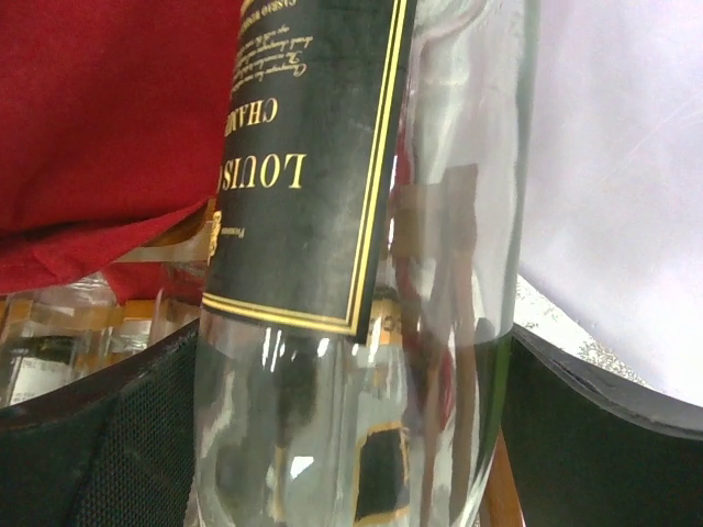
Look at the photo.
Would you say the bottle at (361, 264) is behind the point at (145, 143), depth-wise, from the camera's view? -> No
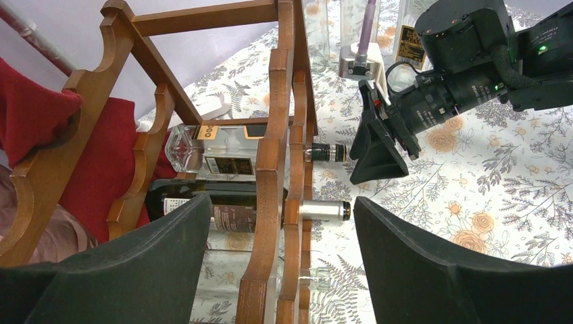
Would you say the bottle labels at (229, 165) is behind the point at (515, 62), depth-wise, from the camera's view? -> Yes
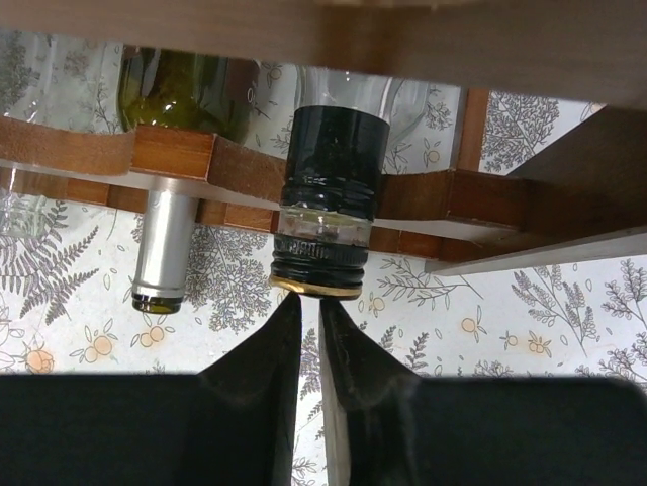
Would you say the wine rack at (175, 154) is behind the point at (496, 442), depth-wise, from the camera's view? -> Yes
